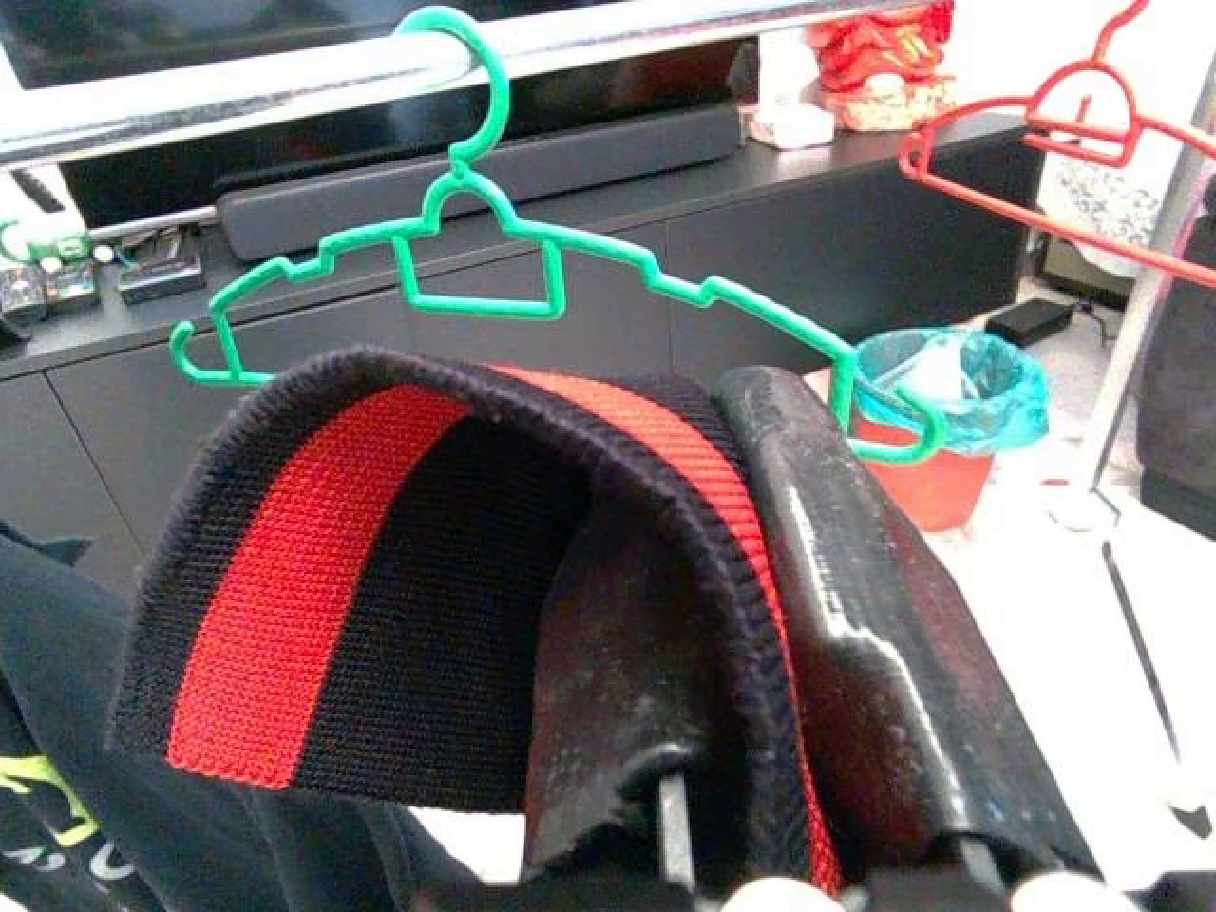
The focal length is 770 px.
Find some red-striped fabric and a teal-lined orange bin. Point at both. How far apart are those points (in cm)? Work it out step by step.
Red-striped fabric: at (276, 616), depth ≈ 7.6 cm
Teal-lined orange bin: at (969, 384), depth ≈ 118.8 cm
Gap across the image ≈ 59.7 cm
Depth gap = 118.8 - 7.6 = 111.2 cm
Straight-line distance = √(gap across the image² + depth gap²) = √(59.7² + 111.2²) = 126.2 cm
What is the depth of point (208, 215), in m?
1.004
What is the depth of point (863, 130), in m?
1.290
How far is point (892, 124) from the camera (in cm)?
127.8
